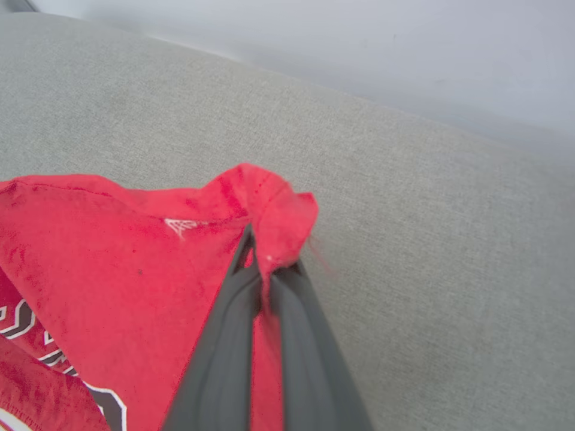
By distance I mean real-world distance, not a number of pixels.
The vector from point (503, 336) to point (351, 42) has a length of 42.5 centimetres.
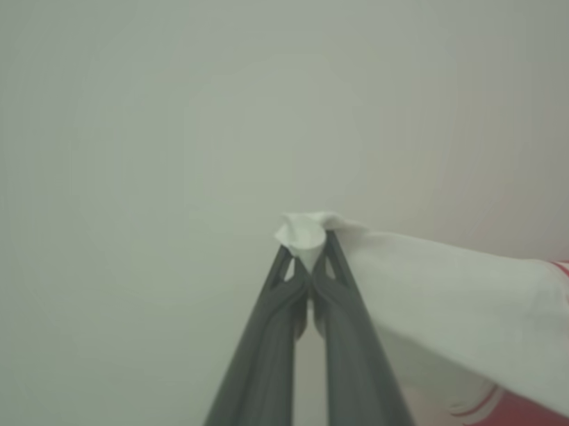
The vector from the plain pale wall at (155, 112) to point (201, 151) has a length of 4.6 centimetres.
